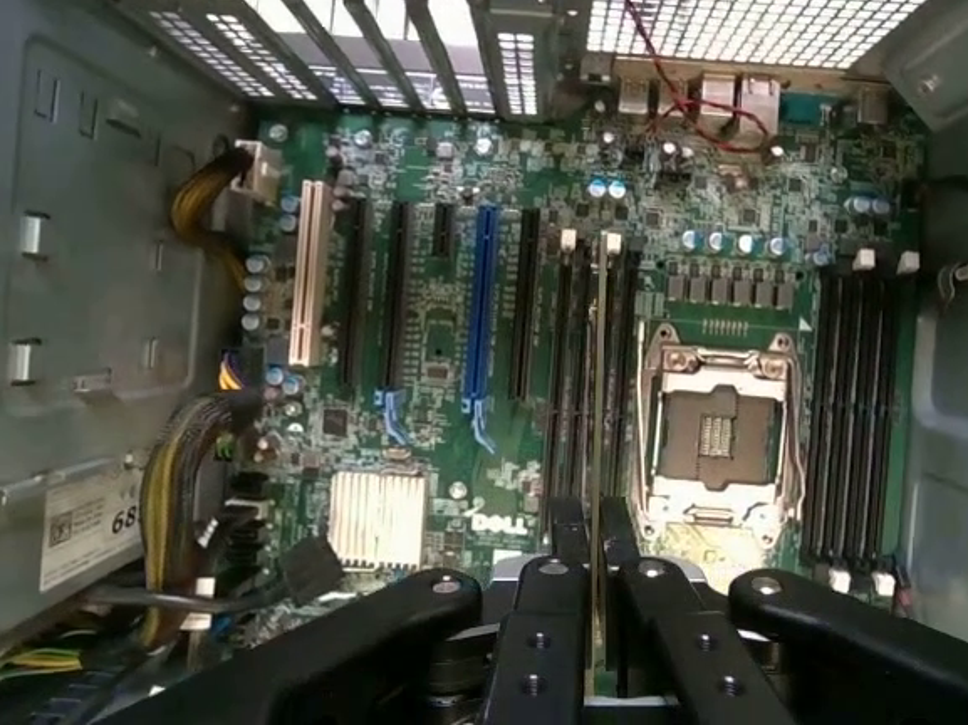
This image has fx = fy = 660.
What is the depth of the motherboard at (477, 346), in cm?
30.9
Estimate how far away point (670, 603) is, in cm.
10.0
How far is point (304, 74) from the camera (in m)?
0.274
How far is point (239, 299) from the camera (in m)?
0.321
